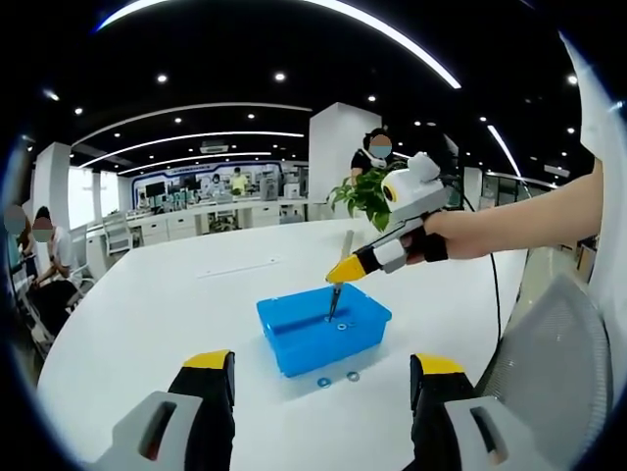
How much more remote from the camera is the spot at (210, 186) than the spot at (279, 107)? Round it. Approx. 134 centimetres.
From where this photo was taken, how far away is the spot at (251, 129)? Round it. Approx. 389 centimetres.
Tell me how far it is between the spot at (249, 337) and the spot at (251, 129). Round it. Approx. 495 centimetres.
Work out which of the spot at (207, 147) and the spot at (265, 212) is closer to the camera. The spot at (265, 212).
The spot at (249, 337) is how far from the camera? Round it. Approx. 30 centimetres.
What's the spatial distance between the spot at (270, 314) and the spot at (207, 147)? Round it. Approx. 552 centimetres.
